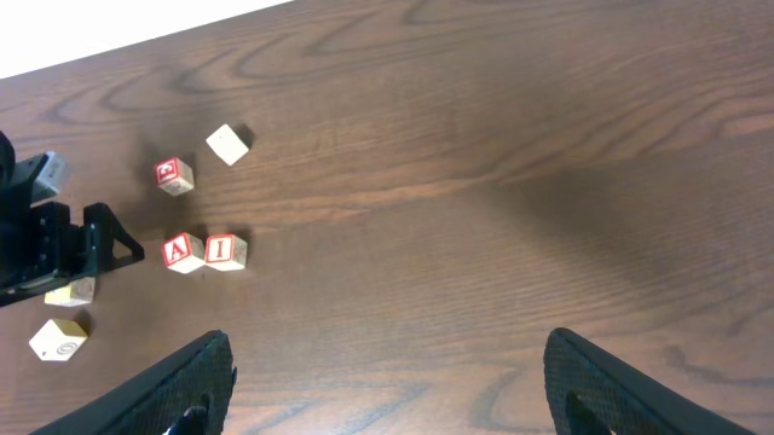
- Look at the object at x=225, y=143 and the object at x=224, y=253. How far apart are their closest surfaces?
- Approx. 9.9 centimetres.
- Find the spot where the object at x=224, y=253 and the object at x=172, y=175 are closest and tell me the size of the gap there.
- Approx. 9.1 centimetres.
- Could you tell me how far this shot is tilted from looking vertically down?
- Approx. 22 degrees.
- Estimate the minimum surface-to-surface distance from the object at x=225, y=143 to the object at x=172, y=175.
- Approx. 3.8 centimetres.
